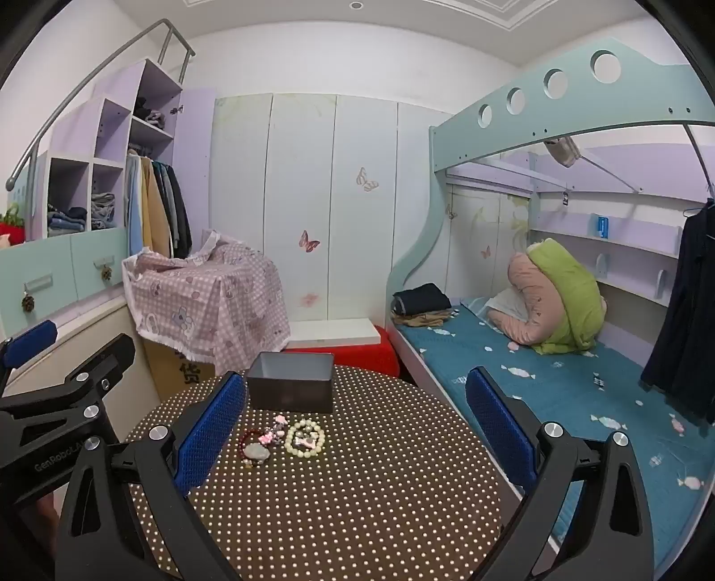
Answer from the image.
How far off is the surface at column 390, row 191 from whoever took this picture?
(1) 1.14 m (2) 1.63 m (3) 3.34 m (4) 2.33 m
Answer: 2
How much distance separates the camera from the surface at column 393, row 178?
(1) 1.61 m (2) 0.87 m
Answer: 1
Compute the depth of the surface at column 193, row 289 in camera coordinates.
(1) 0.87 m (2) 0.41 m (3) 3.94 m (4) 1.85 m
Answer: 1
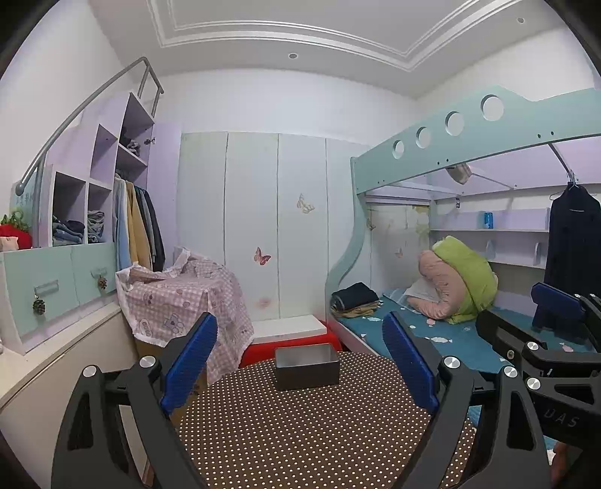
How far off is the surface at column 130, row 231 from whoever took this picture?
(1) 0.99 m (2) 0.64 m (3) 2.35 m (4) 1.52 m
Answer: 1
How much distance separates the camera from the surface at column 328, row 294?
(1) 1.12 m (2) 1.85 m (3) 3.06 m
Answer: 2
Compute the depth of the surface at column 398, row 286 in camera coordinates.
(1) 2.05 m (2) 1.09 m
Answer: 1
